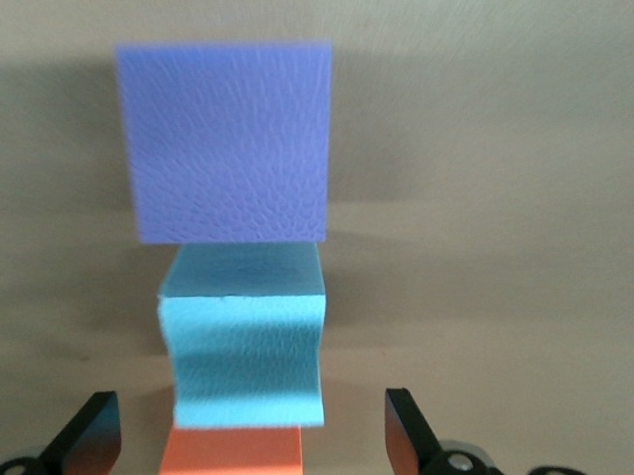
the purple block at pixel (226, 121)_width: 5.8 cm
the blue block at pixel (241, 307) range from camera: 14.4 cm
